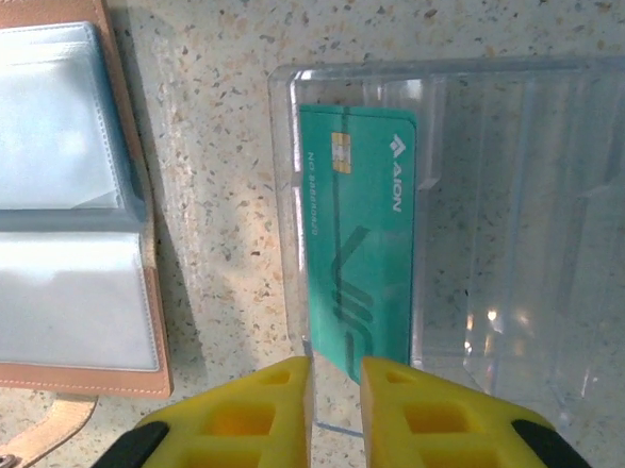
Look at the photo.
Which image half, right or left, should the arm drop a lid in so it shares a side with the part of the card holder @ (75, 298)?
left

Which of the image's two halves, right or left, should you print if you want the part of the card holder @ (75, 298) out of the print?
right

